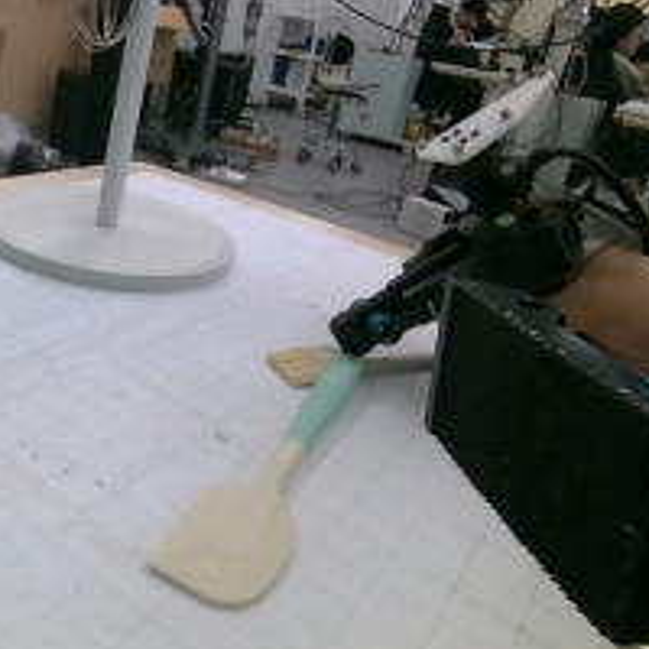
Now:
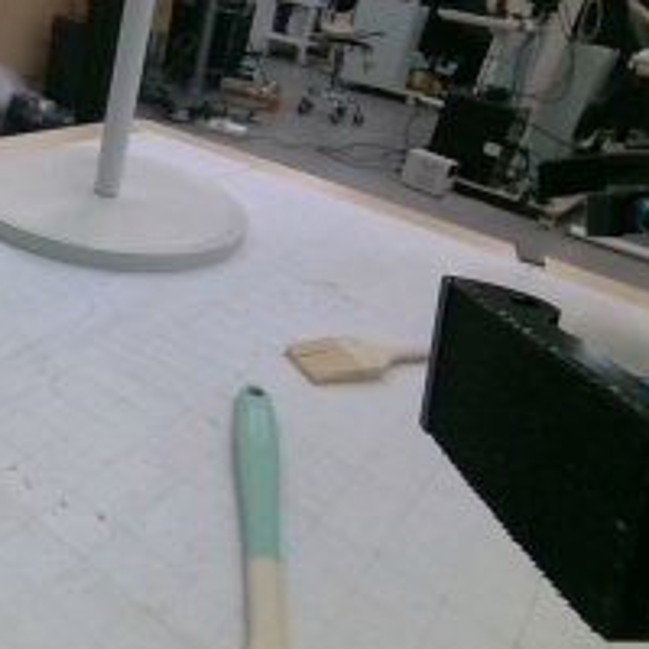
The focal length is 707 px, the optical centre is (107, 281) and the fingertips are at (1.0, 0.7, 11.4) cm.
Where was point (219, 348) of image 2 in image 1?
[206, 355]
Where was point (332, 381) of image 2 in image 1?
[308, 383]
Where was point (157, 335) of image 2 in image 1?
[151, 343]
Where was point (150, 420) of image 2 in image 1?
[144, 410]
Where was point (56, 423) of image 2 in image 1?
[61, 411]
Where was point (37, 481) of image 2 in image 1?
[44, 455]
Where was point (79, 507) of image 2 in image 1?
[81, 476]
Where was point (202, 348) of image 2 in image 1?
[191, 355]
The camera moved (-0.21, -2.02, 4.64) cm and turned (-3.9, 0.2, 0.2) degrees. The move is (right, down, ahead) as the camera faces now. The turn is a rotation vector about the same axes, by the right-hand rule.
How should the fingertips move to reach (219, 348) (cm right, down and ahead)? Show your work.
Match in image 1: (206, 355)
Lens distortion: small
Without the rotation = (206, 355) rotated by (3.9, -0.2, -0.2) degrees = (203, 306)
Shift in y = 306 - 348 = -42 px
Pixels from centre = 306 - 281 = 25 px
Depth = (focal length * move down - pixels from centre * move ahead) / shift = (707 * (-2.02) - 25 * 4.64) / (-42) = (-1428.14 - 116) / (-42) = -1544.14 / (-42) = 36.8 cm
Right of the camera = (x - centre x) * depth / focal length = (219 - 107) * 36.8 / 707 = 5.8 cm
Down from the camera = (y - centre y) * depth / focal length = (348 - 281) * 36.8 / 707 = 3.5 cm
From the fingertips = (right, down, depth) - fingertips = (5.8, 3.5, 36.8) - (1.0, 0.7, 11.4) = (4.8, 2.8, 25.4) cm
Between the fingers? no
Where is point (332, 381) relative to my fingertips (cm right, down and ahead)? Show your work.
Match in image 1: (308, 383)
Lens distortion: small
Without the rotation = (308, 383) rotated by (3.9, -0.2, -0.2) degrees = (304, 334)
Shift in y = 334 - 381 = -47 px
Pixels from centre = 334 - 281 = 53 px
Depth = (focal length * move down - pixels from centre * move ahead) / shift = (707 * (-2.02) - 53 * 4.64) / (-47) = (-1428.14 - 245.92) / (-47) = -1674.06 / (-47) = 35.6 cm
Right of the camera = (x - centre x) * depth / focal length = (332 - 107) * 35.6 / 707 = 11.3 cm
Down from the camera = (y - centre y) * depth / focal length = (381 - 281) * 35.6 / 707 = 5.0 cm
From the fingertips = (right, down, depth) - fingertips = (11.3, 5.0, 35.6) - (1.0, 0.7, 11.4) = (10.3, 4.3, 24.2) cm
Between the fingers? no
